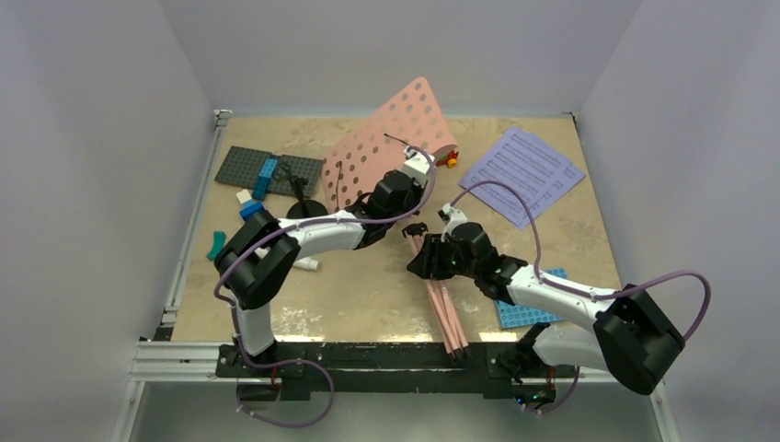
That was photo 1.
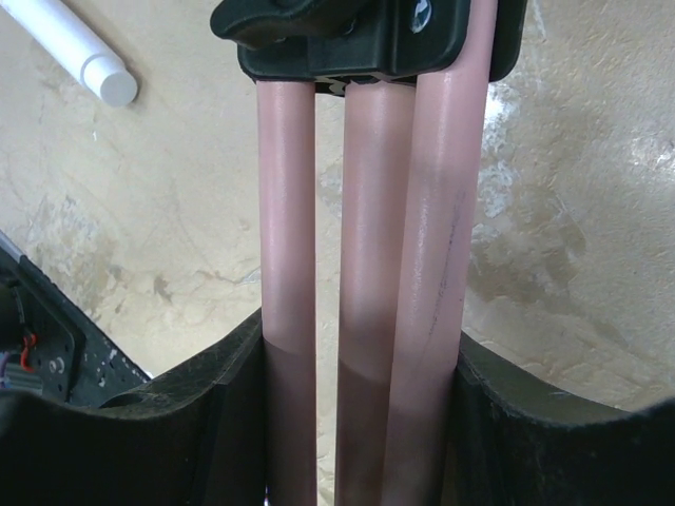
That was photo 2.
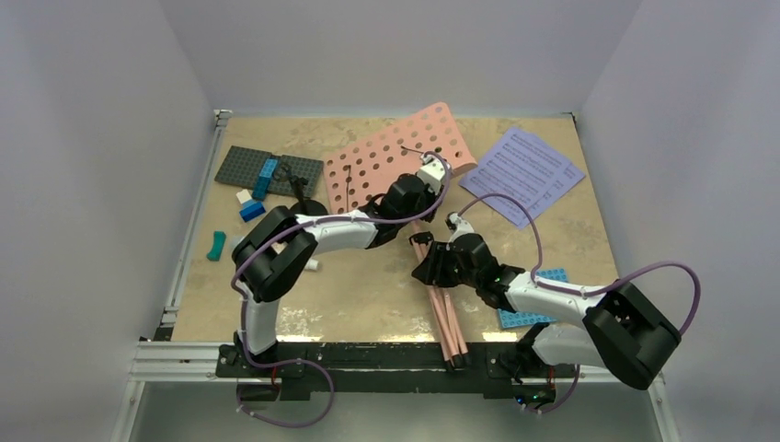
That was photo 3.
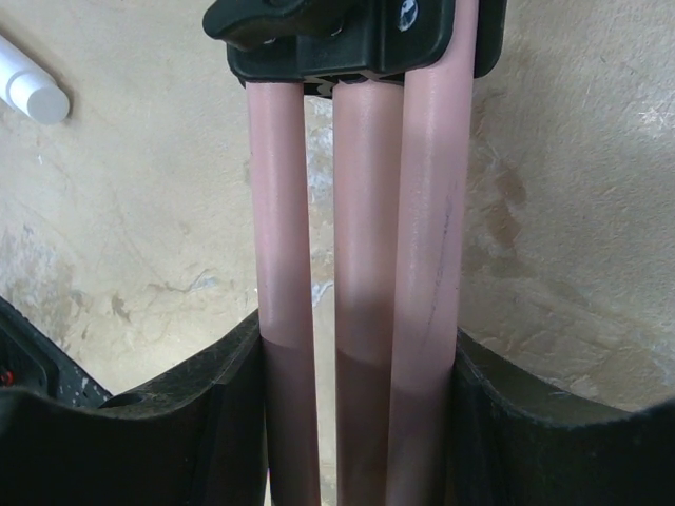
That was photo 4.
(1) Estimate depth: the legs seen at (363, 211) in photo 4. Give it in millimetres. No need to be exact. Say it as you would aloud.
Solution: Ninety-eight millimetres.
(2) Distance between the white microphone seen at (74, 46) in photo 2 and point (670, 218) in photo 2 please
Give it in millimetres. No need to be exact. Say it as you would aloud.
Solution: Three hundred forty-seven millimetres.
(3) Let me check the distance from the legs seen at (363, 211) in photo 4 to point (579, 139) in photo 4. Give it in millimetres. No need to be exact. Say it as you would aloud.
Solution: Seventy-seven millimetres.
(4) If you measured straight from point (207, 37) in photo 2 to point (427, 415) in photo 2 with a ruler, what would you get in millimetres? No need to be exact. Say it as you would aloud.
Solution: Two hundred fifty-eight millimetres.
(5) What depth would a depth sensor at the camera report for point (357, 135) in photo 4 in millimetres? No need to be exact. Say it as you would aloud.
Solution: Ninety-five millimetres.
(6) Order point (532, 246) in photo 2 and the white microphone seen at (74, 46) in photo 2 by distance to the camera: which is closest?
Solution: Point (532, 246) in photo 2.
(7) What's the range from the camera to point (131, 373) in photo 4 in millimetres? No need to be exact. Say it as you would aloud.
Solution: Three hundred four millimetres.
